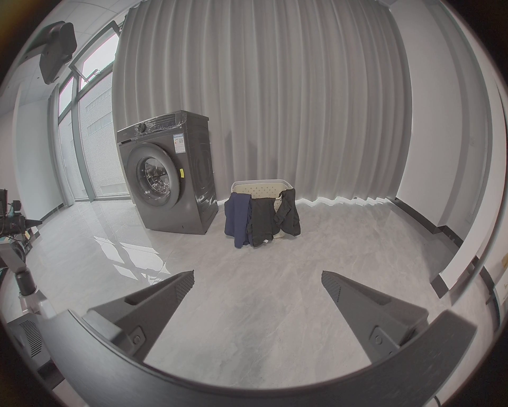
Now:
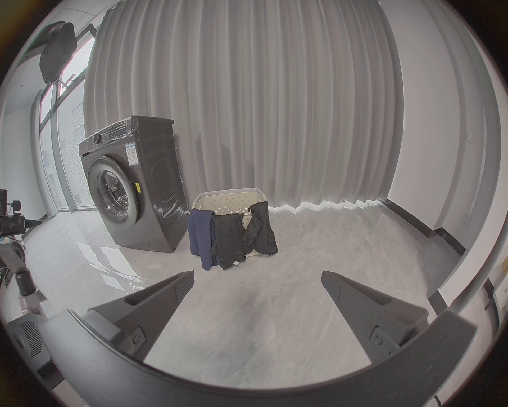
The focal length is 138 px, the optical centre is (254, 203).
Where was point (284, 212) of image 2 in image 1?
[302, 205]
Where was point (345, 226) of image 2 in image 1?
[356, 218]
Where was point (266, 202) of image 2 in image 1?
[293, 189]
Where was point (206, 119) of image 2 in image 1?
[236, 119]
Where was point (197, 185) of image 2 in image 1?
[224, 178]
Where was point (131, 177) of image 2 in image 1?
[176, 164]
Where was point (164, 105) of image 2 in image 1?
[198, 103]
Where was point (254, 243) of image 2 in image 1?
[282, 223]
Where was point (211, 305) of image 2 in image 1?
[244, 276]
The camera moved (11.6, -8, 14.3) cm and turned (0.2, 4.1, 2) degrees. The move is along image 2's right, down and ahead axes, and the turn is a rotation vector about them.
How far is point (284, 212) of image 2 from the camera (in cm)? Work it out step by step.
In image 1: (302, 205)
Lens distortion: small
With the camera's turn undone = (302, 205) rotated by (-0.2, -4.1, -2) degrees = (291, 204)
Disparity in y = 204 − 212 = -8 px, too small to triangulate
Estimated depth ≈ 128.0 cm
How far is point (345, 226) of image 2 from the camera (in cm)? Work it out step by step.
In image 1: (356, 218)
Lens distortion: too large to triangulate
Estimated depth ≈ 103.4 cm
